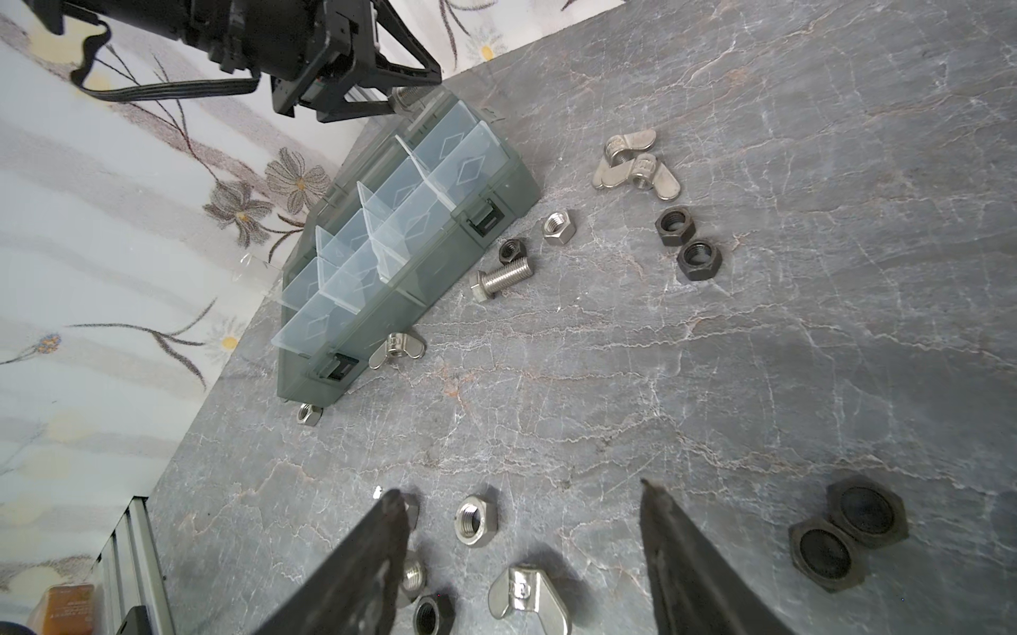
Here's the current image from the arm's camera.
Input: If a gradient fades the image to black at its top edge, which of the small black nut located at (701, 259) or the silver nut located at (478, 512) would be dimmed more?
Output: the small black nut
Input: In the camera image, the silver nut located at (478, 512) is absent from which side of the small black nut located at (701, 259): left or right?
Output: right
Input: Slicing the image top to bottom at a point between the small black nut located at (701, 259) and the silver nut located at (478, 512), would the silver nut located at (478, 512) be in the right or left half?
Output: left
